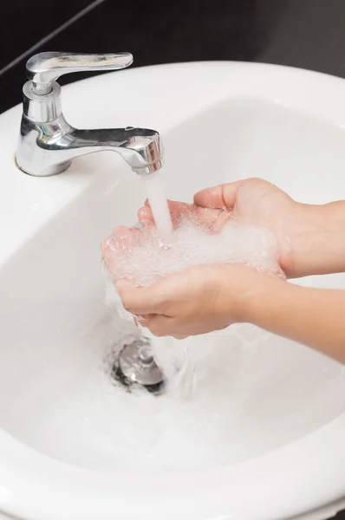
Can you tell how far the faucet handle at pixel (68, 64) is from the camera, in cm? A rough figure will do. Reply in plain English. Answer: I'd say 87 cm.
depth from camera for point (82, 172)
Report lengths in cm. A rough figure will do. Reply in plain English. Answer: Roughly 98 cm from the viewpoint.
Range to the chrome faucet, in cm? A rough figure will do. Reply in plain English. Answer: Its depth is about 92 cm.
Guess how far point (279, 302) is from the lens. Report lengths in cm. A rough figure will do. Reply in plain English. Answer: Maybe 84 cm.
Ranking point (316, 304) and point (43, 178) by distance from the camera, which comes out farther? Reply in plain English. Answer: Probably point (43, 178).
